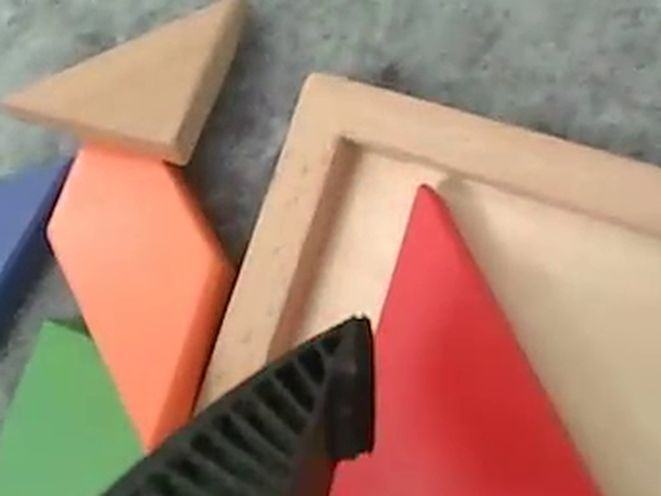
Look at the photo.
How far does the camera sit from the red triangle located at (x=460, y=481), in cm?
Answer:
15.9
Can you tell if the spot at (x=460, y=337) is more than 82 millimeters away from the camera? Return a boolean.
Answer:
True
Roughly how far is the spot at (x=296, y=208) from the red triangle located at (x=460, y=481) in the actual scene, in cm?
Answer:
5.9
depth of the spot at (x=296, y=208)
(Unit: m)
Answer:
0.167
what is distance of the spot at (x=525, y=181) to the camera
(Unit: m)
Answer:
0.154
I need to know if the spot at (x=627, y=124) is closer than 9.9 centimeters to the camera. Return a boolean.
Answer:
False
